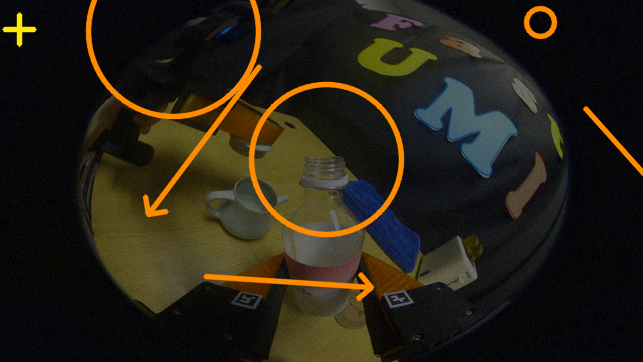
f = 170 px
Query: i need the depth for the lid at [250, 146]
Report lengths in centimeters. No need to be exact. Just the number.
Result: 17
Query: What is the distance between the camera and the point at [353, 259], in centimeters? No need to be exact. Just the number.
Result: 10
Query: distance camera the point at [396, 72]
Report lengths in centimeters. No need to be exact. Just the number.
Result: 46
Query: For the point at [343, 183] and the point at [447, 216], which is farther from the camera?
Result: point at [447, 216]
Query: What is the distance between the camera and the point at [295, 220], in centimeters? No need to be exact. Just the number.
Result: 11
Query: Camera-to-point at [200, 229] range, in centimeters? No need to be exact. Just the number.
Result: 17
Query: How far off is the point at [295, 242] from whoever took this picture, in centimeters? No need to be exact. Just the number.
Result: 10
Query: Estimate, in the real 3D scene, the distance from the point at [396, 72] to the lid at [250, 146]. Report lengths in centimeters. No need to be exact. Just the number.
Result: 65
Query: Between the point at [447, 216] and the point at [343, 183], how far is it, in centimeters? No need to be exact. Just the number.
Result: 51
